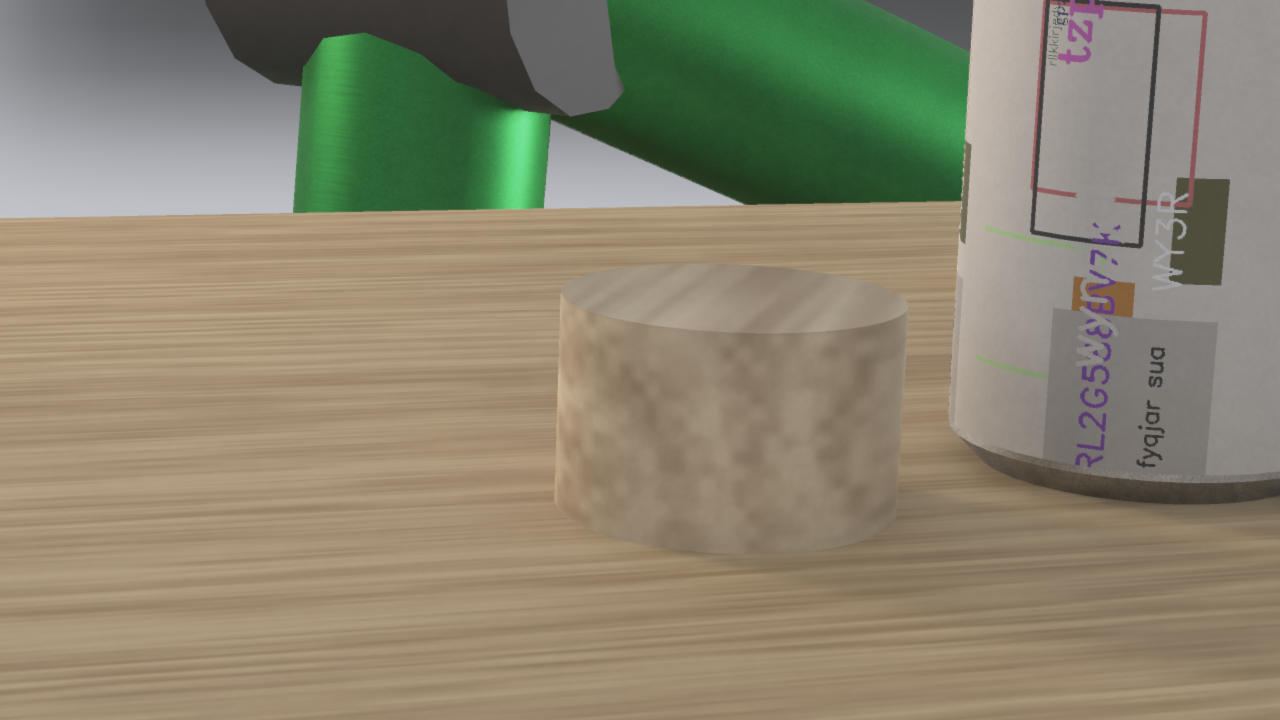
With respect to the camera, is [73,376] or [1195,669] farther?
[73,376]

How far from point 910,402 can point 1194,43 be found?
86 millimetres

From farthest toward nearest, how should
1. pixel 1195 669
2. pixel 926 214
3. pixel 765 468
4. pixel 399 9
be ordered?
pixel 399 9 → pixel 926 214 → pixel 765 468 → pixel 1195 669

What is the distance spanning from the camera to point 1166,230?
338 millimetres

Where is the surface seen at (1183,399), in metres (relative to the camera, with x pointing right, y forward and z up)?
(0.069, 0.342, -0.005)

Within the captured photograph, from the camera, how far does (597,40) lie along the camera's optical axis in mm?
663

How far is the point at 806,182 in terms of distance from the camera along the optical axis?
708mm

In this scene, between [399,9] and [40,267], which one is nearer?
[40,267]

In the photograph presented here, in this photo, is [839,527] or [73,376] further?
[73,376]

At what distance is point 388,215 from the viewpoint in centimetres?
54.3

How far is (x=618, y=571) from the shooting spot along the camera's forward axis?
1.024 ft

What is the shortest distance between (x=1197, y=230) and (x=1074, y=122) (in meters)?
0.020

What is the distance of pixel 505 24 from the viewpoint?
2.060 ft

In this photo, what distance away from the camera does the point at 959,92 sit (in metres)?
0.719

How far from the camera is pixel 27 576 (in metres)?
0.302

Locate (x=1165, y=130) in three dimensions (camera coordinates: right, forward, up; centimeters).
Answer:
(6.5, 33.5, 2.9)

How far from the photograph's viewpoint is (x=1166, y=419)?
34.3 cm

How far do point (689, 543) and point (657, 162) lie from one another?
0.392m

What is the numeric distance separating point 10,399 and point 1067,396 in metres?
0.149

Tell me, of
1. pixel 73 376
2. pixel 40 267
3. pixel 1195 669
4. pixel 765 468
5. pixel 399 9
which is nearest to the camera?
pixel 1195 669

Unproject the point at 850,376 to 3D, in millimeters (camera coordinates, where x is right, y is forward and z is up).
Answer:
(25, 321, -2)

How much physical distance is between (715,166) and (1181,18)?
1.226 ft

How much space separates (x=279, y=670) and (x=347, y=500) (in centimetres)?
6.4
